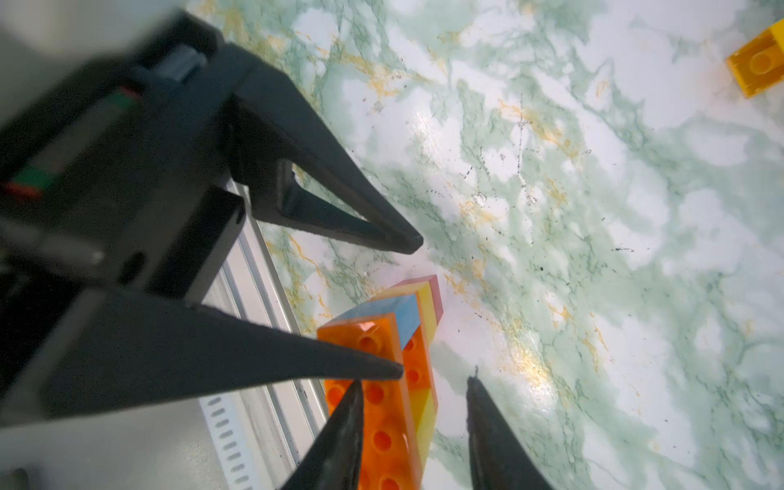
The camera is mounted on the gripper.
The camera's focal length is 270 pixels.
Please give the horizontal and the vertical move that line up the jaws with the orange brick located at [386, 424]. Use a full sentence. Answer: For a straight-on approach to the orange brick located at [386, 424], shift the end effector 1.3 centimetres left and 1.4 centimetres down.
What's the depth to the orange brick located at [386, 424]? Use a full sentence. Answer: The photo places the orange brick located at [386, 424] at a depth of 10.1 centimetres.
